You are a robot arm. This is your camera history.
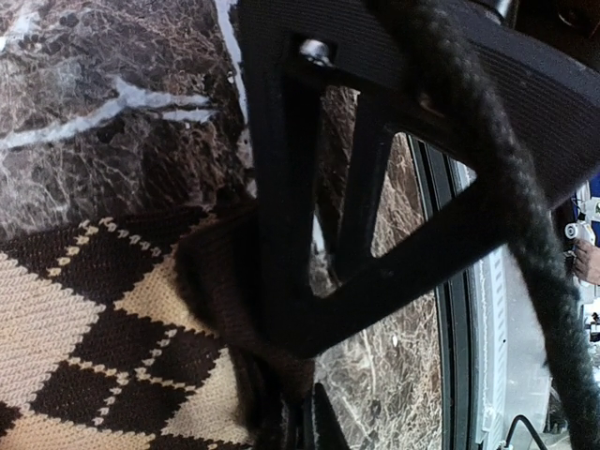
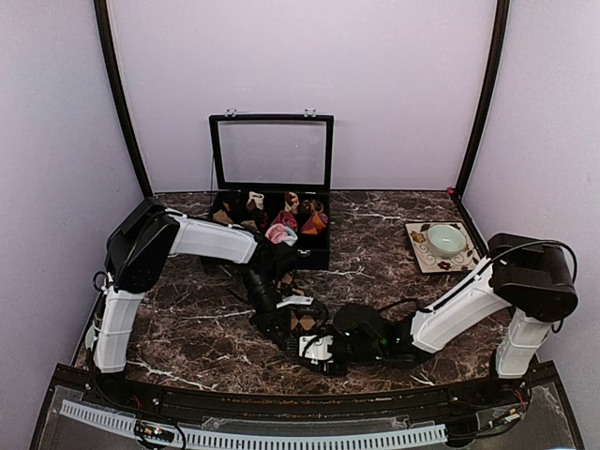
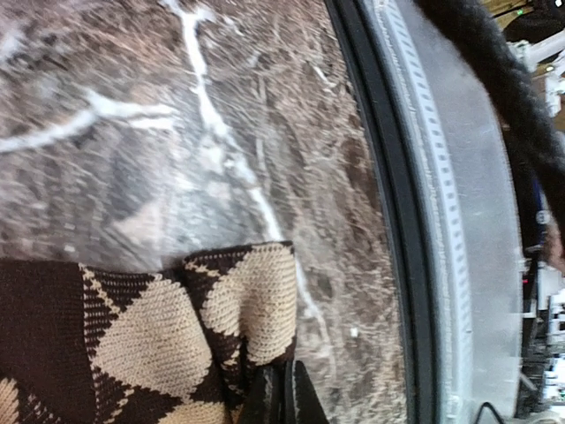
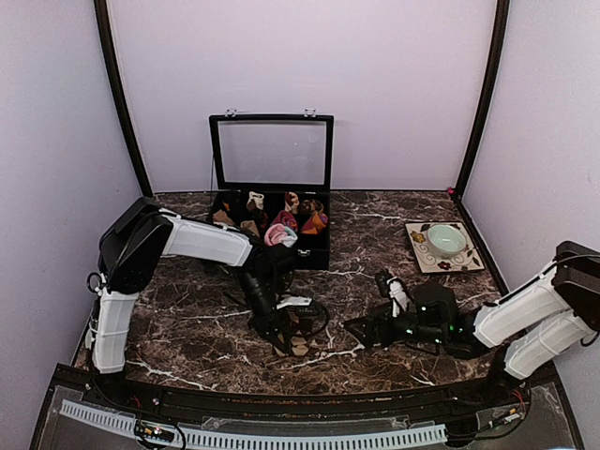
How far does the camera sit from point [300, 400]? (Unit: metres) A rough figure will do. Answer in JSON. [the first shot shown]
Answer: {"value_m": 0.08}
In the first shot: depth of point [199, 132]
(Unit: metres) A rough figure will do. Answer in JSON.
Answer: {"value_m": 0.09}
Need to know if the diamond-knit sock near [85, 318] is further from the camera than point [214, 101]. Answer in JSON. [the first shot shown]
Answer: {"value": false}
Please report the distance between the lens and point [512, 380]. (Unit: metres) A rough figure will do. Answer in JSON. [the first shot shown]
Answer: {"value_m": 0.25}
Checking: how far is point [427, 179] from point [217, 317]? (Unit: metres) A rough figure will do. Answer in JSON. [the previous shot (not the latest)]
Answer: {"value_m": 0.18}
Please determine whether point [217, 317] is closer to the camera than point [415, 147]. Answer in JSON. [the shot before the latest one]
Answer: {"value": true}
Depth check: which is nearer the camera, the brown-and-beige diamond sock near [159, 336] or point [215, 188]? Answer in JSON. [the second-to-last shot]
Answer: {"value": "brown-and-beige diamond sock near [159, 336]"}
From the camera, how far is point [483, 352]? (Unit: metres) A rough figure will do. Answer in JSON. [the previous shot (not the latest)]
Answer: {"value_m": 0.26}
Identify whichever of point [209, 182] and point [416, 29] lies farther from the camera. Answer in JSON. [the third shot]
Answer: {"value": "point [416, 29]"}
